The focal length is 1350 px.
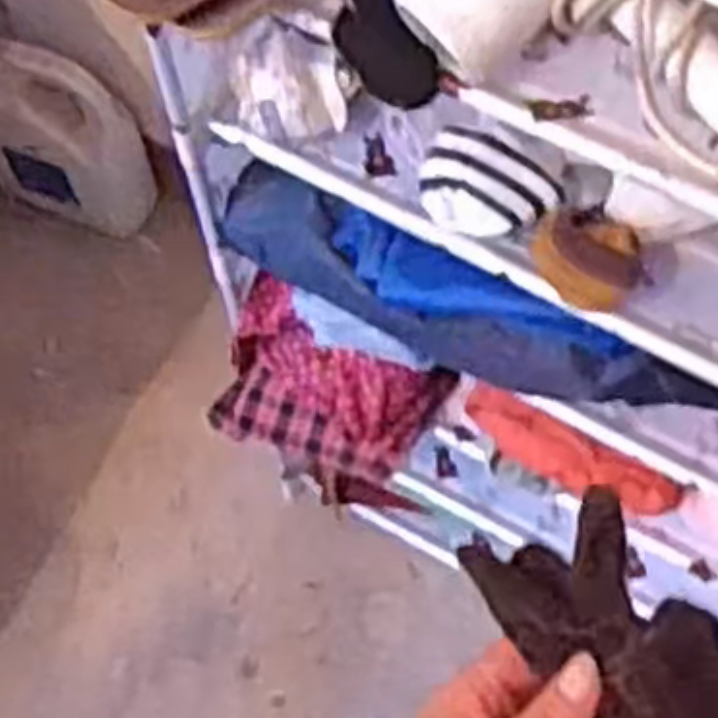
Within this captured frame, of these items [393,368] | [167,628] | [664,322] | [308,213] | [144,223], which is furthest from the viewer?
[144,223]

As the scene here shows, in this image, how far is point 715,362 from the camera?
85.3cm

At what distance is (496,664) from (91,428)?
52.27 inches

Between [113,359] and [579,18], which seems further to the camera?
[113,359]

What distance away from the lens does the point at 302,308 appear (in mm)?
1094

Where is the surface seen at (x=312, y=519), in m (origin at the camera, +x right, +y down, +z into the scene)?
(-0.053, 0.182, 1.557)

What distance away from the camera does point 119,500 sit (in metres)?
1.53

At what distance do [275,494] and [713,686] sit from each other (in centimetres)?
111.3

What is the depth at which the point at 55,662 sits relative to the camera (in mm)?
1476

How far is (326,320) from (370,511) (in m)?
0.54

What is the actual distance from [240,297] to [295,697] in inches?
20.51

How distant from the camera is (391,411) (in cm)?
113.6

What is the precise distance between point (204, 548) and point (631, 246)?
2.653 feet

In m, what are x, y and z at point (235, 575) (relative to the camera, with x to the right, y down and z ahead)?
(-0.136, 0.237, 1.512)

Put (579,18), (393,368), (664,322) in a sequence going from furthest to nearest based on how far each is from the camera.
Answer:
(393,368), (664,322), (579,18)

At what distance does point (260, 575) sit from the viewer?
152.5 cm

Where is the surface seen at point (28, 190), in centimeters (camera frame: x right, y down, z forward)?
(-41.7, -21.2, 169.6)

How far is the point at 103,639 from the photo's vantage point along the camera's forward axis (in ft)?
4.85

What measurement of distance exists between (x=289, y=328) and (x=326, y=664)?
50.4 centimetres

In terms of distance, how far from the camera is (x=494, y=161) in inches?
34.70

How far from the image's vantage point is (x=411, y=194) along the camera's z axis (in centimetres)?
91.5

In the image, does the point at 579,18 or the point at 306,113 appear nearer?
the point at 579,18
